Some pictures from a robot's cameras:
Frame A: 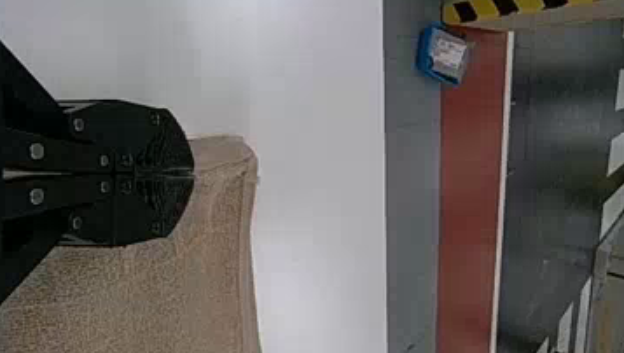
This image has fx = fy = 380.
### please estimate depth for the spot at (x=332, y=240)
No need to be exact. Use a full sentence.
In camera coordinates, the spot at (x=332, y=240) has a depth of 39 centimeters.

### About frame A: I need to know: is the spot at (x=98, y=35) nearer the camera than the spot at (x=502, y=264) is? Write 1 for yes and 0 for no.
1

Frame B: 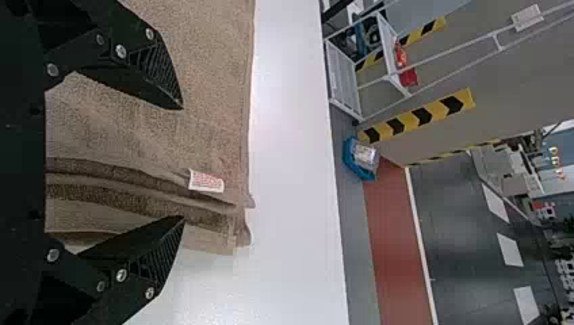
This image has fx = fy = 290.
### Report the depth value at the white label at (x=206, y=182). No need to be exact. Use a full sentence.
From where the picture was taken, the white label at (x=206, y=182) is about 22 centimeters away.

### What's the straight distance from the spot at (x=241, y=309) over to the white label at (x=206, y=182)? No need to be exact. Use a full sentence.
The actual distance between the spot at (x=241, y=309) and the white label at (x=206, y=182) is close to 11 centimeters.

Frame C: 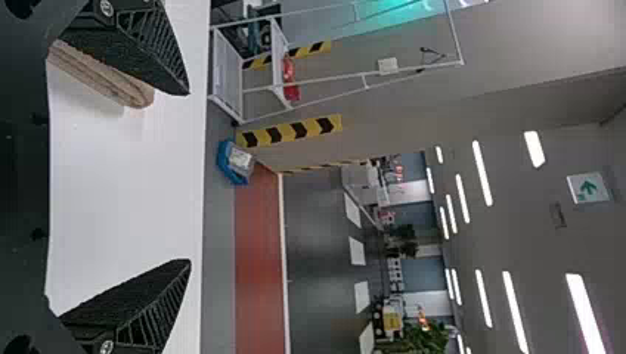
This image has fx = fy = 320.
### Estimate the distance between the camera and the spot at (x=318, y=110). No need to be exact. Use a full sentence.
The camera sees the spot at (x=318, y=110) at a depth of 224 centimeters.

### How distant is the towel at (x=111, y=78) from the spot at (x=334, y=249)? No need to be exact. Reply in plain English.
Straight-line distance, the spot at (x=334, y=249) to the towel at (x=111, y=78): 501 centimeters.

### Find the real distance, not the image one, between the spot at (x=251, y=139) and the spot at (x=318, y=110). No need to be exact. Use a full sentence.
Going straight from the spot at (x=251, y=139) to the spot at (x=318, y=110) covers 54 centimeters.

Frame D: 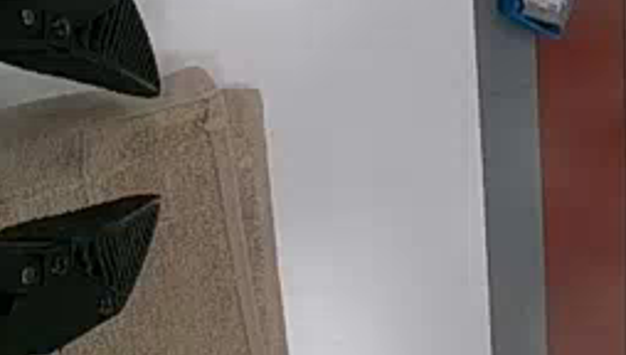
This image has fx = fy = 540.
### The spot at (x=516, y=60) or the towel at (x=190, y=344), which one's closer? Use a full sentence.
Weighing the towel at (x=190, y=344) against the spot at (x=516, y=60) for camera distance, the nearer is the towel at (x=190, y=344).

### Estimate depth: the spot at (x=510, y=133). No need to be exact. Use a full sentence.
The distance between the lens and the spot at (x=510, y=133) is 185 centimeters.

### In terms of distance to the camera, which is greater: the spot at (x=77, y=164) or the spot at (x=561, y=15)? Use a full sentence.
Looking at the spot at (x=77, y=164) and the spot at (x=561, y=15), the one further back is the spot at (x=561, y=15).

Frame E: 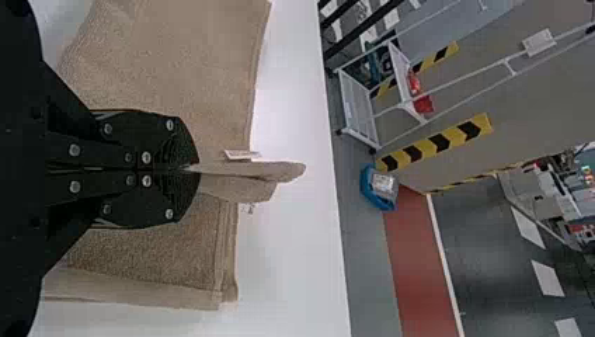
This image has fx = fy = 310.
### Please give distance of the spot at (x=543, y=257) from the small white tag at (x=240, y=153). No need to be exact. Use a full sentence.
The Euclidean distance from the spot at (x=543, y=257) to the small white tag at (x=240, y=153) measures 792 centimeters.

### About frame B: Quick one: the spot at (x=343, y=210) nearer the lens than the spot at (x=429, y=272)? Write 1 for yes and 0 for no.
1

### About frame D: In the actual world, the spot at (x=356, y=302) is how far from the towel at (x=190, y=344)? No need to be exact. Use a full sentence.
The Euclidean distance from the spot at (x=356, y=302) to the towel at (x=190, y=344) measures 12 centimeters.

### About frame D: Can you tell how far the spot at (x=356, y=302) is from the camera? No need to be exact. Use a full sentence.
Measured from the camera, the spot at (x=356, y=302) is 34 centimeters away.

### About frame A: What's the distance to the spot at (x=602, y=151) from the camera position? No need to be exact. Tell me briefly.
The spot at (x=602, y=151) sits 488 centimeters from the camera.

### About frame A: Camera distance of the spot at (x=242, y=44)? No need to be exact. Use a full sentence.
Looking through the camera, the spot at (x=242, y=44) is about 29 centimeters away.

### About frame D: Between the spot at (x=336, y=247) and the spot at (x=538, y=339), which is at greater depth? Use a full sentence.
Of the spot at (x=336, y=247) and the spot at (x=538, y=339), the camera is farther from the spot at (x=538, y=339).

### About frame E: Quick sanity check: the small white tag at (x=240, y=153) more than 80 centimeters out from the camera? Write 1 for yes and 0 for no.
0

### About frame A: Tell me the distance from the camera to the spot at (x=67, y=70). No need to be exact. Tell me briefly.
The spot at (x=67, y=70) is at a depth of 23 centimeters.

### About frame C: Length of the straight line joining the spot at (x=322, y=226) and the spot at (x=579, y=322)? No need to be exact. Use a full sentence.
The distance from the spot at (x=322, y=226) to the spot at (x=579, y=322) is 307 centimeters.

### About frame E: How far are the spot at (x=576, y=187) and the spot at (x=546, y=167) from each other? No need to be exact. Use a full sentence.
The segment joining the spot at (x=576, y=187) and the spot at (x=546, y=167) has a length of 401 centimeters.

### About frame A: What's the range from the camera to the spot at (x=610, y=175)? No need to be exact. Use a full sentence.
From the lens, the spot at (x=610, y=175) is about 548 centimeters away.

